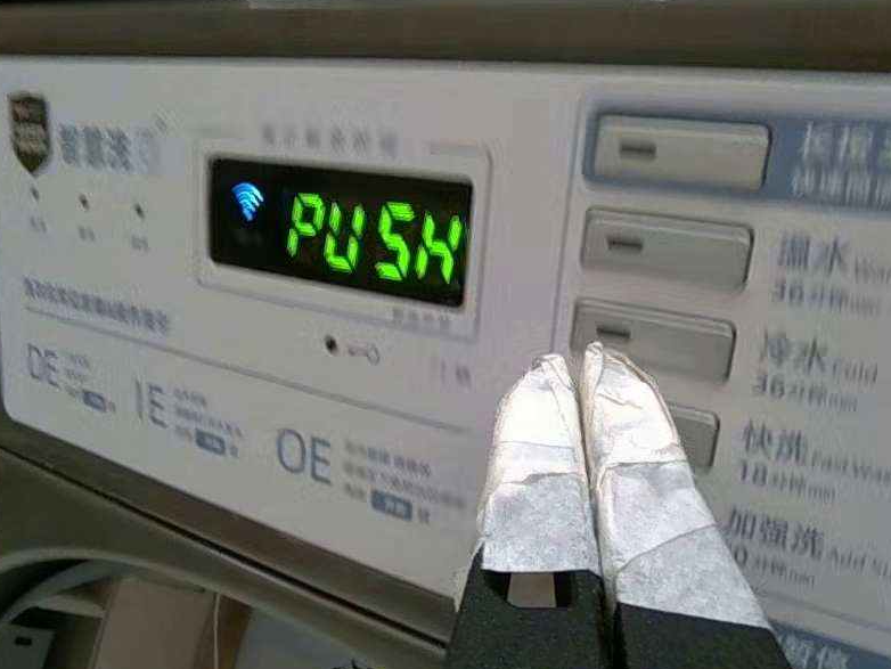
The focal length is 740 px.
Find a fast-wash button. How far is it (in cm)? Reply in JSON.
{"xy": [652, 149], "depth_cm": 14.5}
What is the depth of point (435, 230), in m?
0.168
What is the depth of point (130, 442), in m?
0.212
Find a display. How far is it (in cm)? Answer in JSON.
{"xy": [358, 229], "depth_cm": 17.5}
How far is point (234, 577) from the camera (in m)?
0.204
